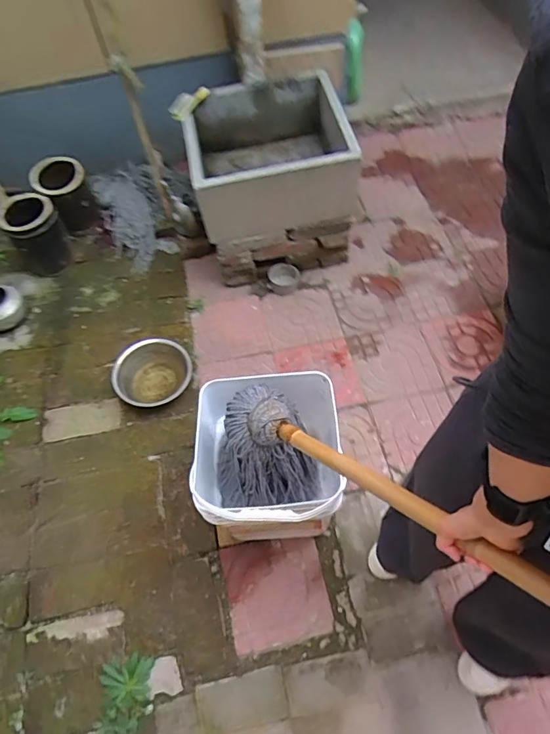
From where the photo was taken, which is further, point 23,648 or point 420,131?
point 420,131

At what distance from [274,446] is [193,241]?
1080 mm

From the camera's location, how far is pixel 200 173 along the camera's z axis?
1362mm

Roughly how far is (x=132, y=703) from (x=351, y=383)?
993 millimetres

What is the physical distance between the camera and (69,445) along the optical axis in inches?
53.41

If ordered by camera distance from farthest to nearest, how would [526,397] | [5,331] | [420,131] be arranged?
[420,131] → [5,331] → [526,397]

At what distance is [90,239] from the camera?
1.739 metres

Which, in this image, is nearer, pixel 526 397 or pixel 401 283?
pixel 526 397

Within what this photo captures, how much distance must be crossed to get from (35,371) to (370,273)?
3.930ft

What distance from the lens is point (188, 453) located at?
132.3 centimetres

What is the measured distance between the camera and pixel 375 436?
1333 mm

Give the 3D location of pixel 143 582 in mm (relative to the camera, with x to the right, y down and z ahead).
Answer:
(-332, 545, 1149)

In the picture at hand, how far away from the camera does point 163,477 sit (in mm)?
1288

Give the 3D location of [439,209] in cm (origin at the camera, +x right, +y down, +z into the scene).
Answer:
(65.3, -62.6, 180.6)

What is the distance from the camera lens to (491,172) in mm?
1865

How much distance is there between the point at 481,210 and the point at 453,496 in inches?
57.46

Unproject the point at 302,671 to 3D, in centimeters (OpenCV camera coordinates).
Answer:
(6.3, 70.3, 105.2)

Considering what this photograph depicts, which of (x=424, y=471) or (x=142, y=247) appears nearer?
(x=424, y=471)

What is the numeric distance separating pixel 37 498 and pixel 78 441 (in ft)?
0.617

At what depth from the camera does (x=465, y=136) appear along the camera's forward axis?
2001 millimetres

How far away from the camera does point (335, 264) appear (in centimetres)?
167.8

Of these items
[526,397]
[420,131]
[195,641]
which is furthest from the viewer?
[420,131]

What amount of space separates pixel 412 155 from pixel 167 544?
181.4 centimetres
